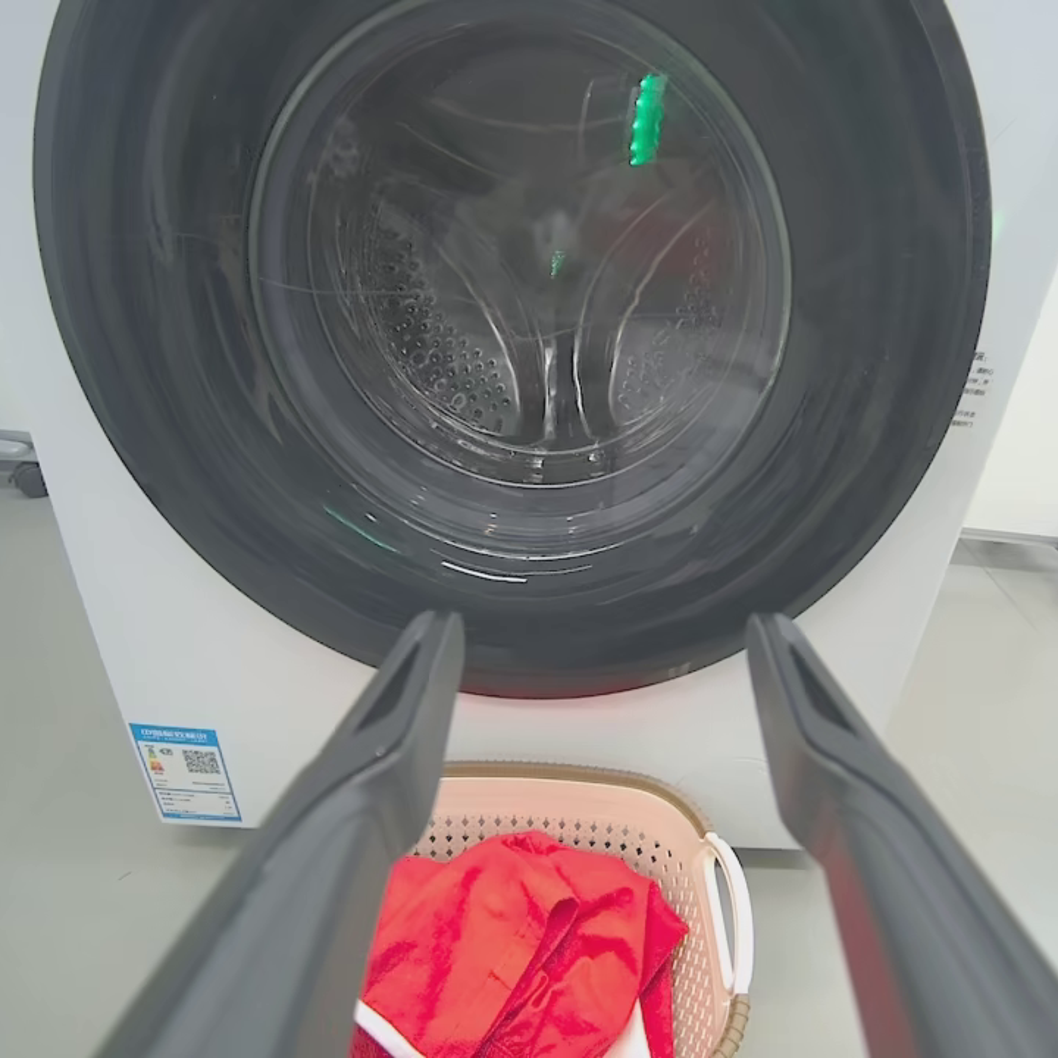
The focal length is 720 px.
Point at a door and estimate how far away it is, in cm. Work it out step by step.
Pixel: (118, 366)
Edges: (66, 348), (972, 348)
Span in the image = 972 − 66 = 906 px
Actual span ≈ 45.7 cm
Depth = focal length × actual span / span in the image = 720 × 45.7 / 906 = 36.3 cm
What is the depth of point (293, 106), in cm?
35.6
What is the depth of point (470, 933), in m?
0.435
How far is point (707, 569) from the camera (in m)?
0.430
